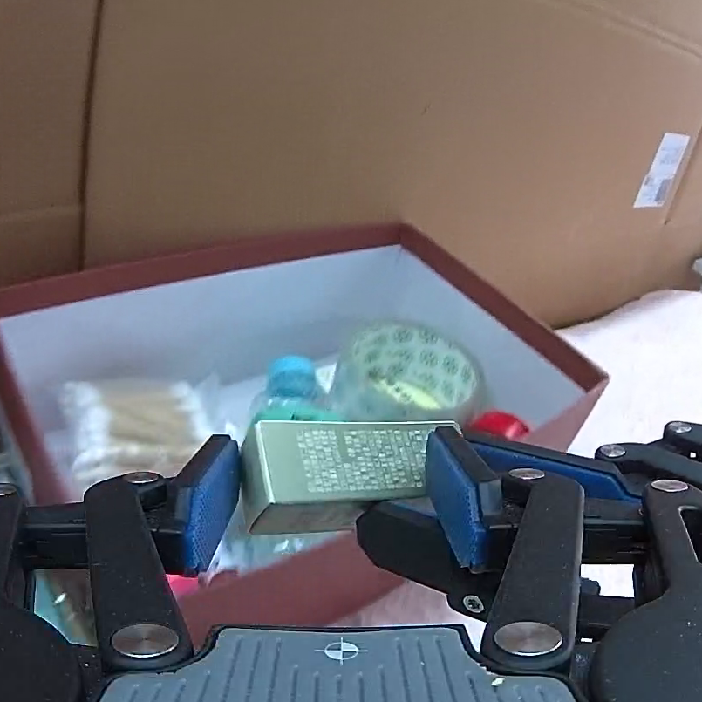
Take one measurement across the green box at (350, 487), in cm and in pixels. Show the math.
True size ≈ 2.4 cm
Edge pixels: (350, 422), (350, 525)
Size in pixels = 525 − 422 = 103 px
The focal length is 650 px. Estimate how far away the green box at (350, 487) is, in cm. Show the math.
Distance from the camera = focal length × true size / size in pixels = 650 × 2.4 / 103 = 15.1 cm
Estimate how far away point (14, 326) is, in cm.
30.1
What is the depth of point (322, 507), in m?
0.136
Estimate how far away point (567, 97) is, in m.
0.486
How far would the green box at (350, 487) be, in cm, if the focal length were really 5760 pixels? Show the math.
Distance from the camera = focal length × true size / size in pixels = 5760 × 2.4 / 103 = 134.2 cm
